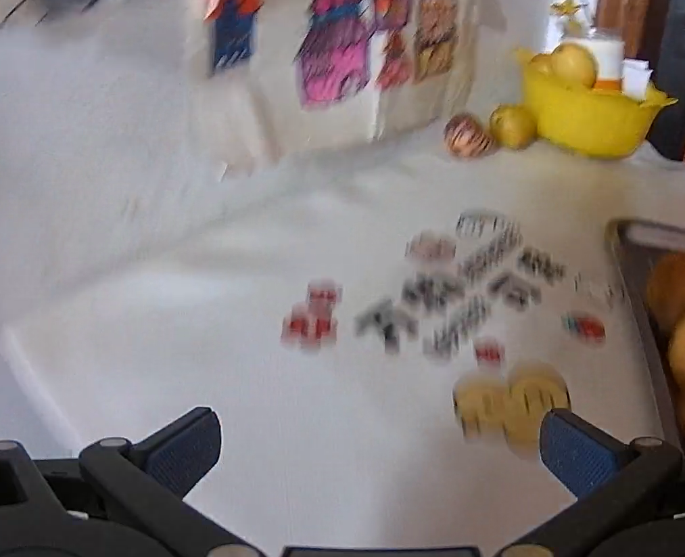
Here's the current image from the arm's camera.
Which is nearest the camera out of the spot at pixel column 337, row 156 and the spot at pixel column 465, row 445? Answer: The spot at pixel column 465, row 445
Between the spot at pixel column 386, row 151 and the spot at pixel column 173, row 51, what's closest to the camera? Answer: The spot at pixel column 173, row 51
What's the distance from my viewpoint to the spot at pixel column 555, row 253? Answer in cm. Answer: 37.8 cm
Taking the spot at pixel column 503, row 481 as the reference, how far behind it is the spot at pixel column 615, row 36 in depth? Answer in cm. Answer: 27.8 cm
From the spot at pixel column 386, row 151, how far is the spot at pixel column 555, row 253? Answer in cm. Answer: 20.0 cm
